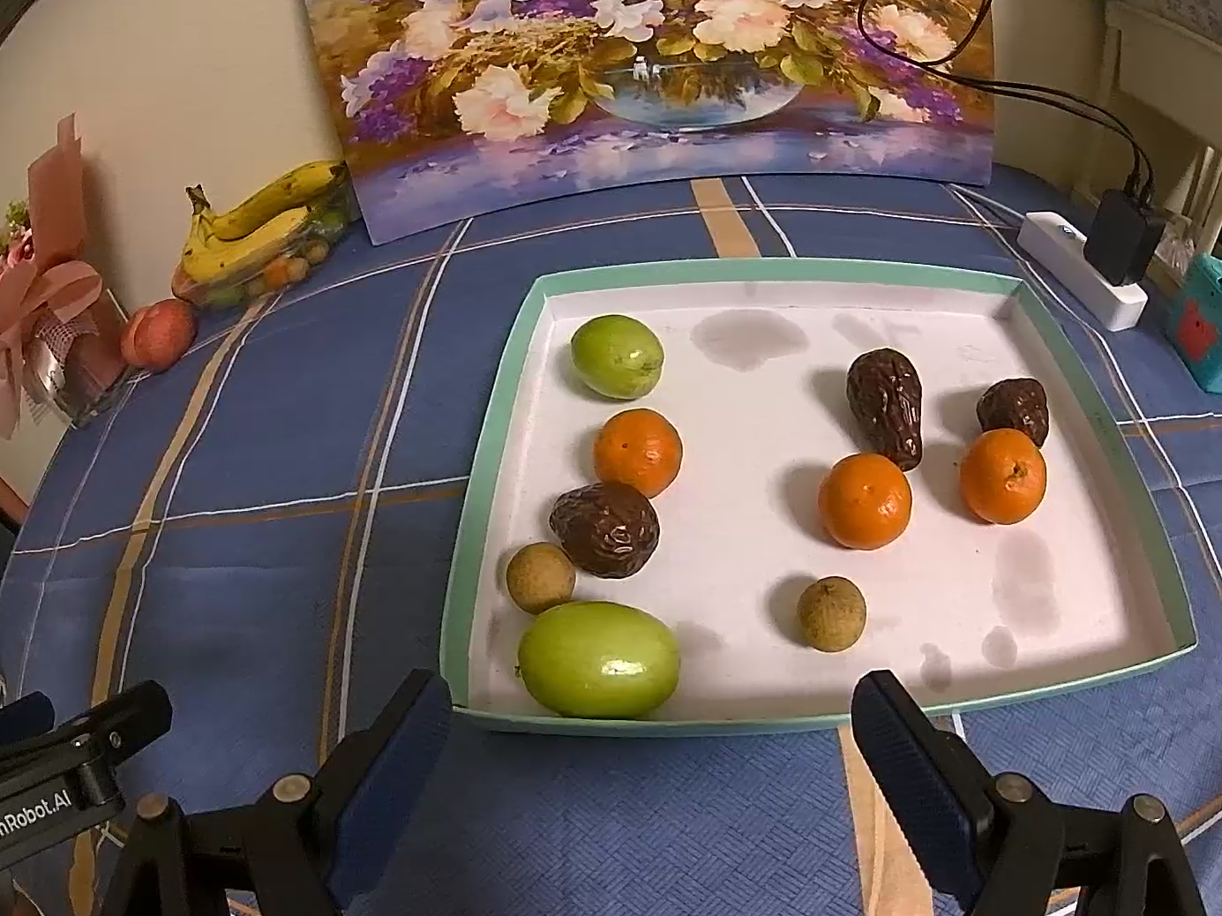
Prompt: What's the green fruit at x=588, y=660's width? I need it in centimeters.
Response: 4.9 cm

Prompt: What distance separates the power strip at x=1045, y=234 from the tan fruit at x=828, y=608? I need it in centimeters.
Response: 36.7 cm

